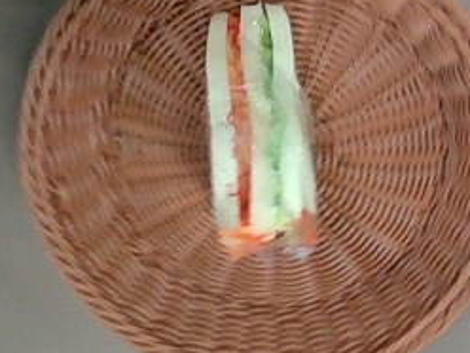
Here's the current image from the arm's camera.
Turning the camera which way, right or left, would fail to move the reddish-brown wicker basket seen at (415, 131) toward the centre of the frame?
left
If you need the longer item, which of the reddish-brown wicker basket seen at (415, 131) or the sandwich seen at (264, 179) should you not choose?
the sandwich
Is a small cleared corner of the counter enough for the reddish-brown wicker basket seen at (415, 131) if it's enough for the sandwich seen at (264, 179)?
no
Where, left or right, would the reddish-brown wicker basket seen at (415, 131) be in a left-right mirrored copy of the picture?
left
